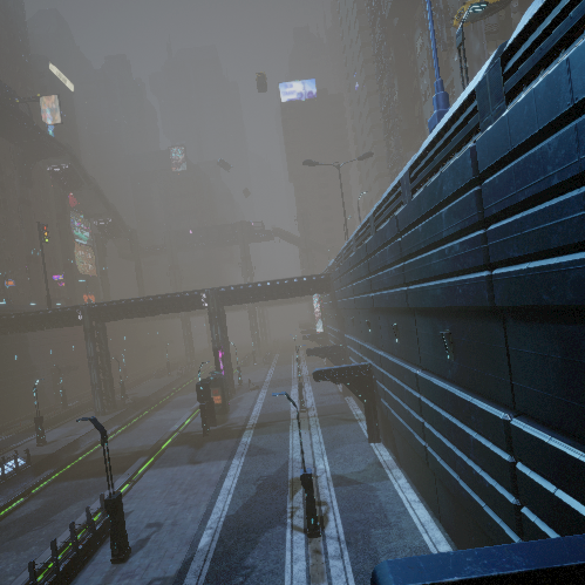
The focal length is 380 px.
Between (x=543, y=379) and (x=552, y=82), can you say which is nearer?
(x=552, y=82)

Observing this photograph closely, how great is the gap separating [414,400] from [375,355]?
6.53 metres

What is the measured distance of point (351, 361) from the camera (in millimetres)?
31916

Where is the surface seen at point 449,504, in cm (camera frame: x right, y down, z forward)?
(543, 736, 1252)

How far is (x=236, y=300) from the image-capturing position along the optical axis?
133 ft

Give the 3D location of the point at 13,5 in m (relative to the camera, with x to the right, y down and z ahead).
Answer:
(-52.08, -53.33, 73.67)

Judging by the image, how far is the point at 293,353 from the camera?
74.6 meters

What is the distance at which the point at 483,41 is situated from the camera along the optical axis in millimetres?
33102

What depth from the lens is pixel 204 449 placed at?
25.4 meters

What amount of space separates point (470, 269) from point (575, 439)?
4.07 m

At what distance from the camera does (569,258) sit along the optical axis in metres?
5.75

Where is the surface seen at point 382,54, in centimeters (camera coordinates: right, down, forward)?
(1178, -3083, 5067)

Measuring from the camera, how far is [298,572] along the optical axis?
1213 cm

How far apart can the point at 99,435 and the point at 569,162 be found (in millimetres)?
40092

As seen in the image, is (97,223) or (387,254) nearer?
(387,254)

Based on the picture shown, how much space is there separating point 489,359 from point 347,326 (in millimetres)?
23992

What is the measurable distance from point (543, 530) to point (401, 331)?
9.50 metres

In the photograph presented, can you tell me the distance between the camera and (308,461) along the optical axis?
69.2ft

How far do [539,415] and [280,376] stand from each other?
44203 mm

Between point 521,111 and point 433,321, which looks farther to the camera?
point 433,321

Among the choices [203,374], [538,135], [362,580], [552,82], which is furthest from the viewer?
[203,374]

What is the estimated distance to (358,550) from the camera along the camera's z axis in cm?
1286

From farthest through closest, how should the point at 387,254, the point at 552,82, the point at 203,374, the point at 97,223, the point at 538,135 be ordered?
the point at 97,223 → the point at 203,374 → the point at 387,254 → the point at 538,135 → the point at 552,82
